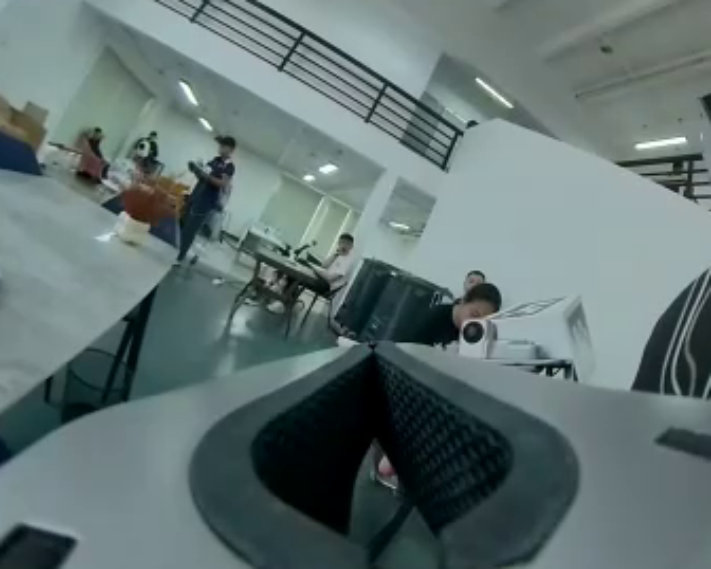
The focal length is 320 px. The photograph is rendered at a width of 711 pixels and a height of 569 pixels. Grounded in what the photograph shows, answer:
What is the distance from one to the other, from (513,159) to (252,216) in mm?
5310

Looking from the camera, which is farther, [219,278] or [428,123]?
[428,123]

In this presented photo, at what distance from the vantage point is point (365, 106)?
434.8 centimetres

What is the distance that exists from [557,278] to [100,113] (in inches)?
305.85

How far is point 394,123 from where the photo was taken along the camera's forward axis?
4.566m

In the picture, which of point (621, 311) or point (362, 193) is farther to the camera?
point (362, 193)

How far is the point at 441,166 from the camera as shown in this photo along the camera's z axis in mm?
4956

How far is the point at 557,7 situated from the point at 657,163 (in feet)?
10.839

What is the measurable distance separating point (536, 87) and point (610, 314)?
511.1cm

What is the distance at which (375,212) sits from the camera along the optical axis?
4770 millimetres

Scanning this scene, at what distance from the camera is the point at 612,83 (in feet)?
14.846

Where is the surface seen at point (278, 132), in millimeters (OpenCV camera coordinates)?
(-1350, -2525, 4922)

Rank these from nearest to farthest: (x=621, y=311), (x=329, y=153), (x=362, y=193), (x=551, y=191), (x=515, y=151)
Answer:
(x=621, y=311) → (x=551, y=191) → (x=515, y=151) → (x=329, y=153) → (x=362, y=193)

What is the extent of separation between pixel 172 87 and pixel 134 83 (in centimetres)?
97.4

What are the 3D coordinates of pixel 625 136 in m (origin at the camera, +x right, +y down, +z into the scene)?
(6.564, -3.135, 5.705)

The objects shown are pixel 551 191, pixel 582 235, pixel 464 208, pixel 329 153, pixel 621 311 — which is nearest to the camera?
pixel 621 311

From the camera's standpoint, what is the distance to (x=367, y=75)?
4.257 m

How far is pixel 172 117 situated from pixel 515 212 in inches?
253.53

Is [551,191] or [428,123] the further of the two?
[428,123]

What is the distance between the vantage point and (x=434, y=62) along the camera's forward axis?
14.966 feet

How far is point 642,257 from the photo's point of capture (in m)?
2.225

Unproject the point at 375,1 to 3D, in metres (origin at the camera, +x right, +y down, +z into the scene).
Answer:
(0.314, -4.662, 3.960)

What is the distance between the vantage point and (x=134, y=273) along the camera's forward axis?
2.585 ft
